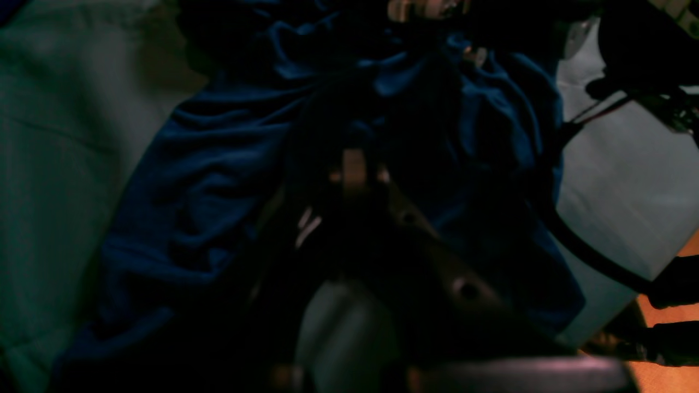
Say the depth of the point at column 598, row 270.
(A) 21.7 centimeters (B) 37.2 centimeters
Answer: A
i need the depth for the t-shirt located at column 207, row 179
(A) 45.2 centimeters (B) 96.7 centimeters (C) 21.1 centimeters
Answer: C
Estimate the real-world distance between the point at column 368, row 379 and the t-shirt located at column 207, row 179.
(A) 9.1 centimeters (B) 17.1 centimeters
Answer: B
